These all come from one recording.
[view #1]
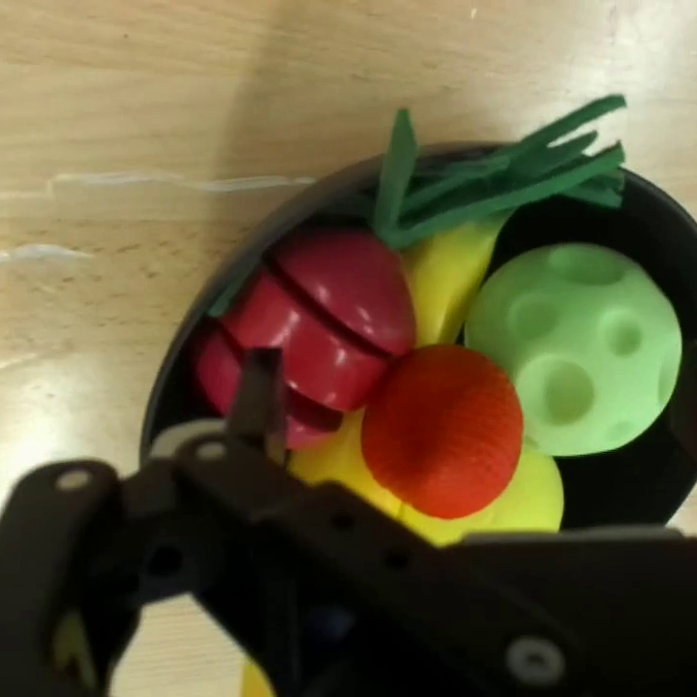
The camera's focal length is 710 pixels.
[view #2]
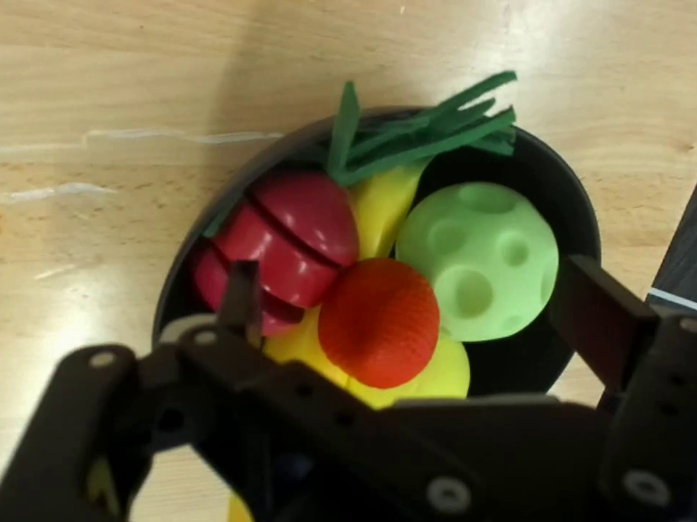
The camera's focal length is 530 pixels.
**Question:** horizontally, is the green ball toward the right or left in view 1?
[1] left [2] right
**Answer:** [2] right

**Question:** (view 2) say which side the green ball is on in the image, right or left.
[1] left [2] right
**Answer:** [2] right

